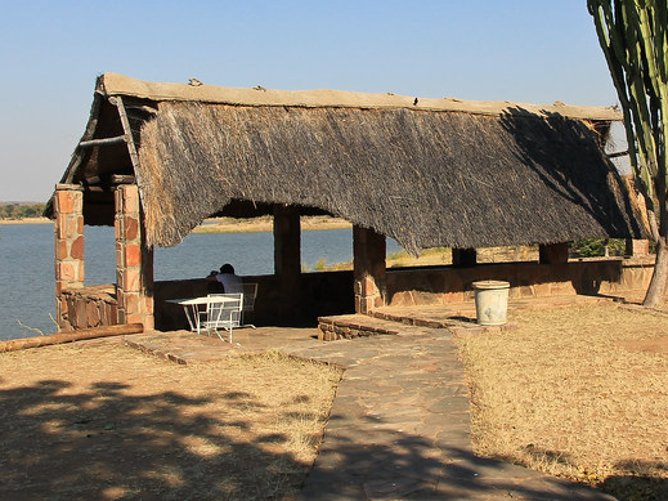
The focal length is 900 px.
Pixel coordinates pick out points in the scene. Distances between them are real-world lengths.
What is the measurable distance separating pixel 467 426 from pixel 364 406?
3.64 ft

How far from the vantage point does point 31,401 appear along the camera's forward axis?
8702 millimetres

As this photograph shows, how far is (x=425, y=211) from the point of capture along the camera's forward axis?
13537mm

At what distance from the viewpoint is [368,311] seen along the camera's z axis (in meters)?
13.3

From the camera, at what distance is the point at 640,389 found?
7595mm

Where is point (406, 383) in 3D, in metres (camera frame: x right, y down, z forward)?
(0.67, 1.22, 8.38)

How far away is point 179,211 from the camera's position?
1214 centimetres

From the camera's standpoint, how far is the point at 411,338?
36.2 ft

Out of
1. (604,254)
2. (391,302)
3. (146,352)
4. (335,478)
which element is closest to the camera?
(335,478)

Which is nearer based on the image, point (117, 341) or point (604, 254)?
point (117, 341)

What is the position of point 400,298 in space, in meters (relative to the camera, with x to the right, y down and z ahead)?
(1.04, 0.73, 13.97)

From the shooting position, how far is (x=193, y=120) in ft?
42.6

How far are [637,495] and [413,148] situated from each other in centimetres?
983

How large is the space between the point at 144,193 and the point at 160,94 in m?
1.56

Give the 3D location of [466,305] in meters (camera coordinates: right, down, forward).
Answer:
(2.09, 0.87, 14.14)

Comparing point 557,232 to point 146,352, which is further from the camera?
point 557,232

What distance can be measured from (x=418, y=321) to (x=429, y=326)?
238 millimetres

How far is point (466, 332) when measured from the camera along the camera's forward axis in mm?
11203

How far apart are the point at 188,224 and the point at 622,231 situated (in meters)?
7.46

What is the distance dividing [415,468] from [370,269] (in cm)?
776

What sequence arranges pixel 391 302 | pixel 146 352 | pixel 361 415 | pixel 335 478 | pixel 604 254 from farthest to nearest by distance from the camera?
pixel 604 254 > pixel 391 302 > pixel 146 352 > pixel 361 415 > pixel 335 478

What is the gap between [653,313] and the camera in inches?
505

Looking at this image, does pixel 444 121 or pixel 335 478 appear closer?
pixel 335 478
